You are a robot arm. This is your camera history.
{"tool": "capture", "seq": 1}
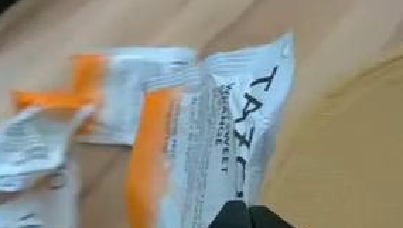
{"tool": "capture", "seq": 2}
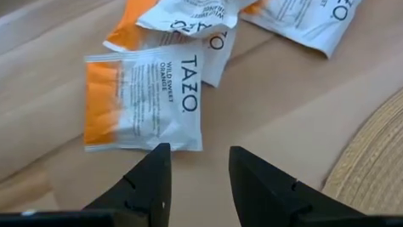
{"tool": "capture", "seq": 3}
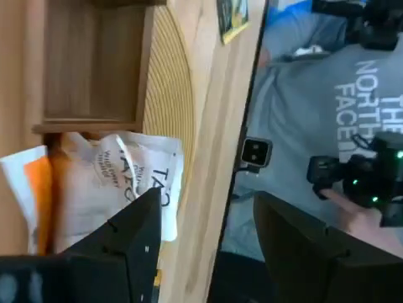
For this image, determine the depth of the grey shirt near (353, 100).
24.7 inches
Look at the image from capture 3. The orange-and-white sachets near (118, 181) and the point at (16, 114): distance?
2.9 inches
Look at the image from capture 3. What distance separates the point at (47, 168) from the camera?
6.6 inches
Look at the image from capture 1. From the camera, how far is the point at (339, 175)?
10.3 inches
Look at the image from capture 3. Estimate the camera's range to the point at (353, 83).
24.7 inches
